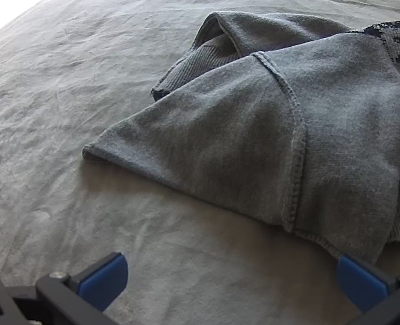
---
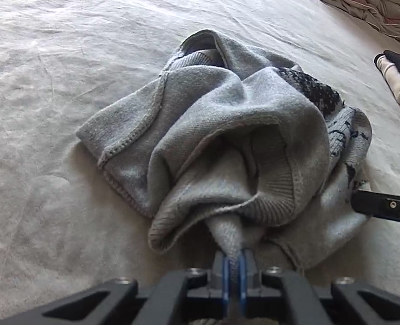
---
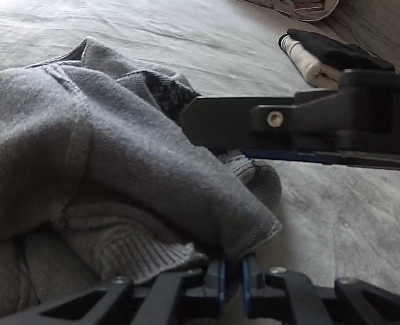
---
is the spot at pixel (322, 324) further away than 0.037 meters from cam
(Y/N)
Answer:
Y
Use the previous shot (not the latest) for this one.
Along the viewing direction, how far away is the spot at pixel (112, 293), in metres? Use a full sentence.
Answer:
The spot at pixel (112, 293) has a depth from the camera of 0.08 meters.
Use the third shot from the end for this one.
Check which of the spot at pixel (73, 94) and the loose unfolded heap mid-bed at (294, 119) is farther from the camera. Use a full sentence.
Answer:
Of the spot at pixel (73, 94) and the loose unfolded heap mid-bed at (294, 119), the one sitting further away is the spot at pixel (73, 94).
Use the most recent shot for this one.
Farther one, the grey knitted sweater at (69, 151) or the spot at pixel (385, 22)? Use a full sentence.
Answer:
Comparing the grey knitted sweater at (69, 151) with the spot at pixel (385, 22), the object at greater depth is the spot at pixel (385, 22).
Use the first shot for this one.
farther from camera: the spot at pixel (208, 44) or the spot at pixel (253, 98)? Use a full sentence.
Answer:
Of the pair the spot at pixel (208, 44) and the spot at pixel (253, 98), the one farther out is the spot at pixel (208, 44).
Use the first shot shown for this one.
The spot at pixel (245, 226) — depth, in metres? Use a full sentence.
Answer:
The spot at pixel (245, 226) lies at roughly 0.20 meters from the camera.
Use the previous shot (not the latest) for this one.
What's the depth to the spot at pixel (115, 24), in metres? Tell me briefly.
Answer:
The depth of the spot at pixel (115, 24) is 0.37 meters.
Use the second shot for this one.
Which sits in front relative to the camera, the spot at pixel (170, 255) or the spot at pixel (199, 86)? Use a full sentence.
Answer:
Between the spot at pixel (170, 255) and the spot at pixel (199, 86), the one that comes first in depth is the spot at pixel (170, 255).
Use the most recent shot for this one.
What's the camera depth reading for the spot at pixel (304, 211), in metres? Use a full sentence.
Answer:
The spot at pixel (304, 211) has a depth from the camera of 0.26 meters.
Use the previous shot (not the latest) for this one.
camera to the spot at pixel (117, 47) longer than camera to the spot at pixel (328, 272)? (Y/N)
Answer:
Y
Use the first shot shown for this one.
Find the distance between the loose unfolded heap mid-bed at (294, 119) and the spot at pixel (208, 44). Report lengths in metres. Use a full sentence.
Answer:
The spot at pixel (208, 44) lies at a distance from the loose unfolded heap mid-bed at (294, 119) of about 0.15 meters.
